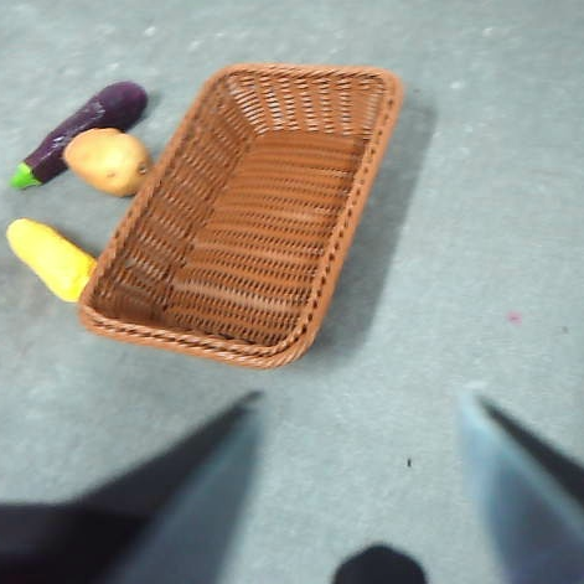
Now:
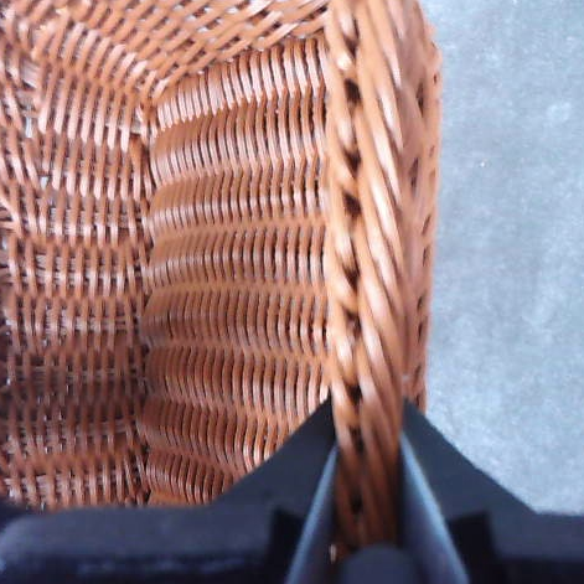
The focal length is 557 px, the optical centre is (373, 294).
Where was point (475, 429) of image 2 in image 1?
[333, 391]
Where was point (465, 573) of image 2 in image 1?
on the gripper
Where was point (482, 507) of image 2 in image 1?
on the gripper
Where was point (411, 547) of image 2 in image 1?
on the gripper
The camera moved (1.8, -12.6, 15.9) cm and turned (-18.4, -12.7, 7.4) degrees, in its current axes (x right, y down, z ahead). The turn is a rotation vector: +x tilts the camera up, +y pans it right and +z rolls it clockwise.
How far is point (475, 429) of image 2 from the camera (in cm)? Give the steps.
Match in image 1: (333, 391)
Lens distortion: small
Corrected for the turn = (333, 391) rotated by (18.4, 12.7, -7.4) degrees = (459, 207)
Parallax in y = 207 - 429 = -222 px
Pixels from centre = 207 - 294 = -87 px
Depth = (focal length · move down - pixels from centre · move ahead) / parallax = (557 · (-12.6) - (-87) · 15.9) / (-222) = (-7018.2 - (-1383.3)) / (-222) = -5634.9 / (-222) = 25.4 cm
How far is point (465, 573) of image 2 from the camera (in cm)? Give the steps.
Match in image 1: it moves with the camera, so can't triangulate
Estimated depth ≈ 7.0 cm
